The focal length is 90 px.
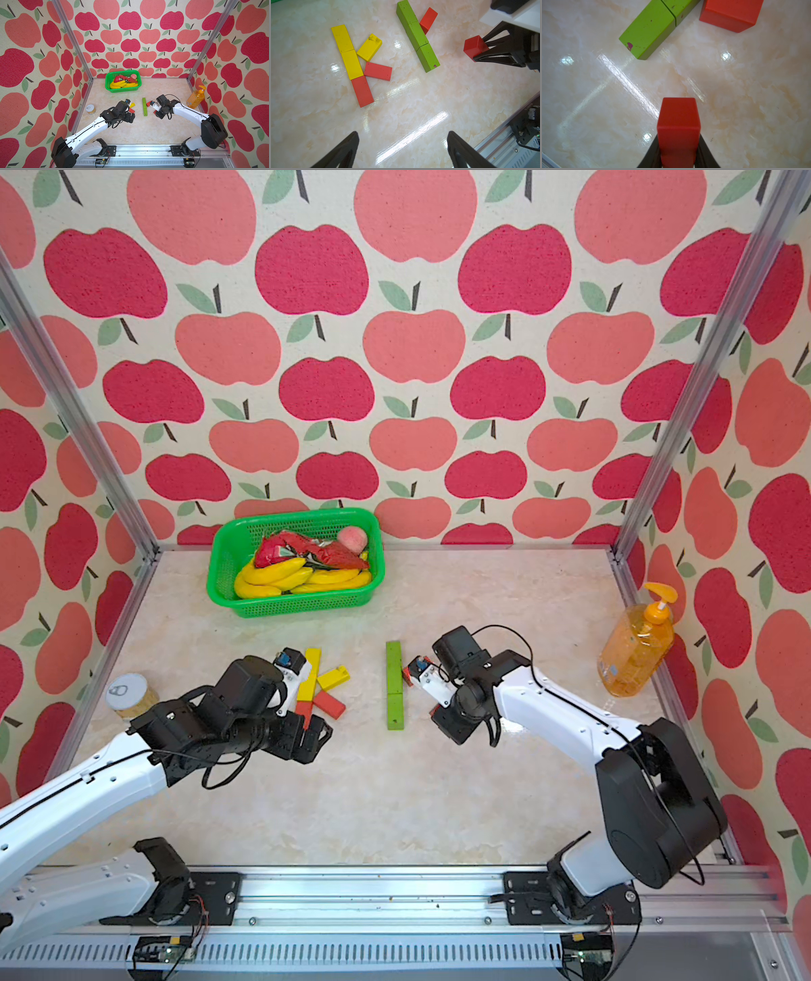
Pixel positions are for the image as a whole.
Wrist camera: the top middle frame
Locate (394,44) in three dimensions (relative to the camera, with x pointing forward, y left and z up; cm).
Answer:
(24.9, 2.4, 9.5)

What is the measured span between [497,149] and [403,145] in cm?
26.9

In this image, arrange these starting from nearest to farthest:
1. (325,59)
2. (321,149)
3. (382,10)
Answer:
(321,149)
(325,59)
(382,10)

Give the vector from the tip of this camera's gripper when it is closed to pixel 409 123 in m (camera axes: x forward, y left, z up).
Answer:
(0.133, -0.014, -0.044)

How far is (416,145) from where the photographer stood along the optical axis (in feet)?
0.738

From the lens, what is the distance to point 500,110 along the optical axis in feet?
0.938

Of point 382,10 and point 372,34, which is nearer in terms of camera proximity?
point 372,34

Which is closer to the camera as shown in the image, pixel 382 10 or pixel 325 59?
pixel 325 59

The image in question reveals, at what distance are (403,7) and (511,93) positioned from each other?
413mm

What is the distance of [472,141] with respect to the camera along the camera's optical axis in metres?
0.253

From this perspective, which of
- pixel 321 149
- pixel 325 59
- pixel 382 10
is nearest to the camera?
pixel 321 149

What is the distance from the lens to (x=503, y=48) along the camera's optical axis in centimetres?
17.3

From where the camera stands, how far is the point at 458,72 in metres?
0.275

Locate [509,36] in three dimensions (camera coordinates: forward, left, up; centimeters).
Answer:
(17.9, -20.2, 8.2)

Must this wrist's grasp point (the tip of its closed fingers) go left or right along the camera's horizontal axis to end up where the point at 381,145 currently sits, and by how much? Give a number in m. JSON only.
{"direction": "left", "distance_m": 0.050}

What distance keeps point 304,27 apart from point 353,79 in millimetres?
160

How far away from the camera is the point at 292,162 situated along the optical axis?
174mm

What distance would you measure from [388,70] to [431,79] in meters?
0.118

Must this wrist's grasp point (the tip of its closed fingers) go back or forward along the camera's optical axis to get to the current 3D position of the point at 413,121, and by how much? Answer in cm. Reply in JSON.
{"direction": "forward", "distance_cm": 13.5}

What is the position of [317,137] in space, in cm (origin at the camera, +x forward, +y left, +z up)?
(18.6, 17.0, -10.3)

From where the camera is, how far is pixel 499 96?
11.50 inches

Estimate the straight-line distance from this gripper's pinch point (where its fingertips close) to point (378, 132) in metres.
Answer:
0.141

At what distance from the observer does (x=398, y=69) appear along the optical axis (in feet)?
0.790

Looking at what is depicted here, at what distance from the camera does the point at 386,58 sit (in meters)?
0.239

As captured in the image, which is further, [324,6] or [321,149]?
[324,6]

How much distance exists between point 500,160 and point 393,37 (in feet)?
1.404

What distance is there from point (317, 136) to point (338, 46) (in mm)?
177
